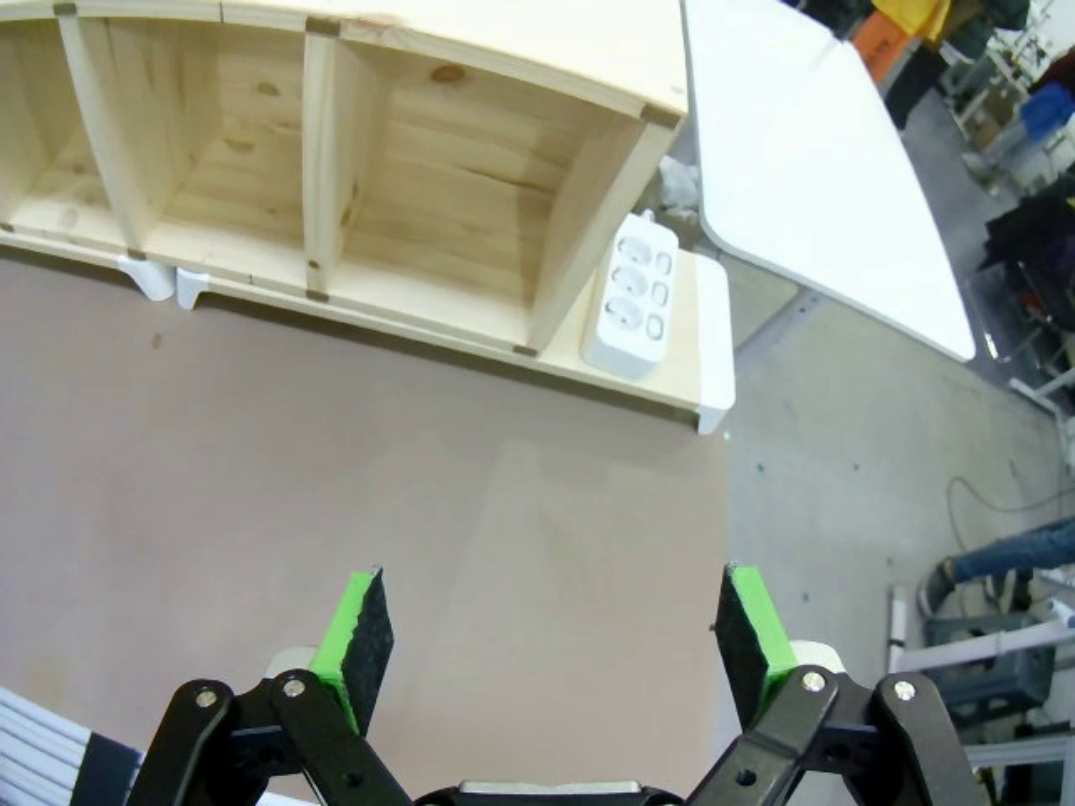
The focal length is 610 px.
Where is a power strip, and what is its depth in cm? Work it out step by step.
Pixel: (645, 294)
Endpoints: (602, 288), (670, 308)
Size in pixels = sqrt((670 - 602)^2 + (308 - 288)^2) = 71 px
Real size: about 6.9 cm
Distance from the camera = focal length * real size / size in pixels = 610 * 6.9 / 71 = 59.3 cm
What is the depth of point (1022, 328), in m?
2.850
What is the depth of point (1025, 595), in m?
1.833
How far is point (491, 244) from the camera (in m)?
0.563
